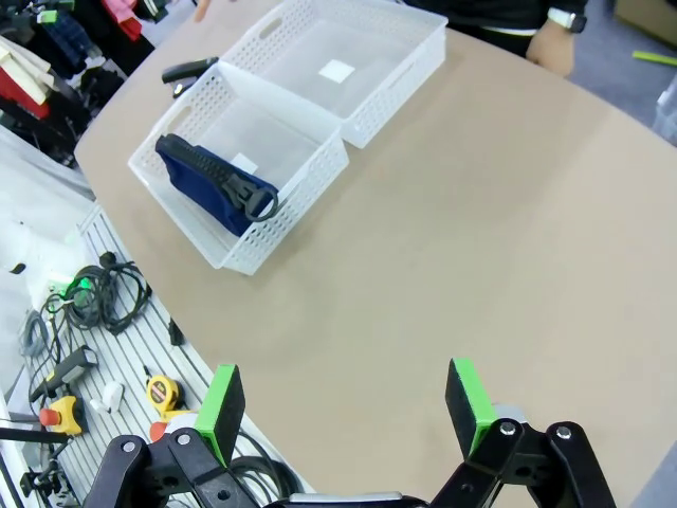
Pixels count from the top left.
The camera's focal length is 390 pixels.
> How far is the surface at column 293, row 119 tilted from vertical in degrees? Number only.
10
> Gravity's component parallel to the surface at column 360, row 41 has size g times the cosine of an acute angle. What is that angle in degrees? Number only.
88
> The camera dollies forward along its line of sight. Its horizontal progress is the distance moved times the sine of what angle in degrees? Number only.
27
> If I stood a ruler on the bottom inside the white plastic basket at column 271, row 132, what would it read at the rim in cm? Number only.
7.3
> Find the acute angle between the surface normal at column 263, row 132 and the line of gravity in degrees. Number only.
0
